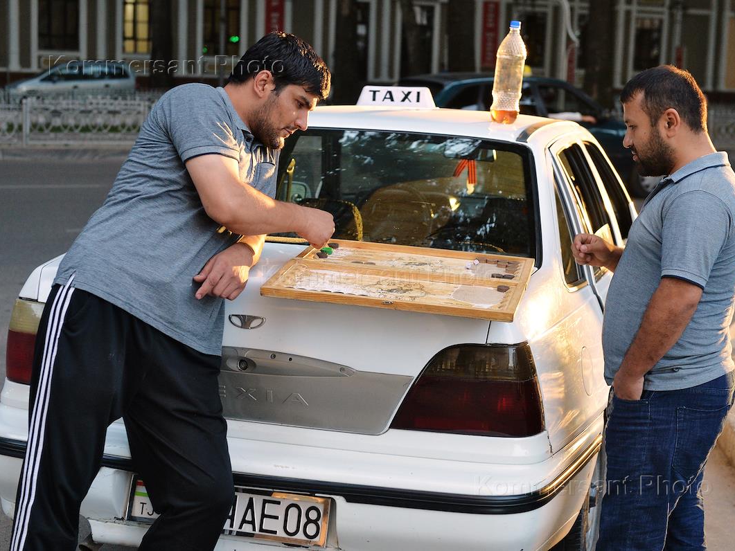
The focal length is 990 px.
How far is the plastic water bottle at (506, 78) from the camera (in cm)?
372.5
